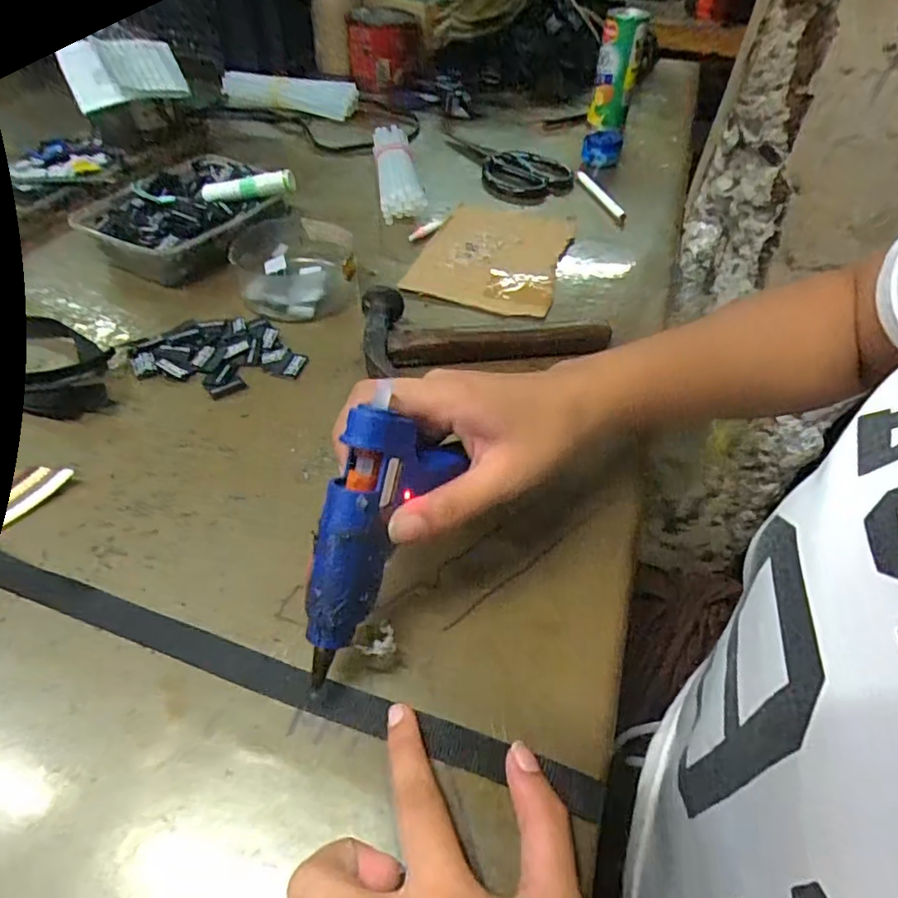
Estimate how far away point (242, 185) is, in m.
0.519
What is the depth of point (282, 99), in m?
0.763
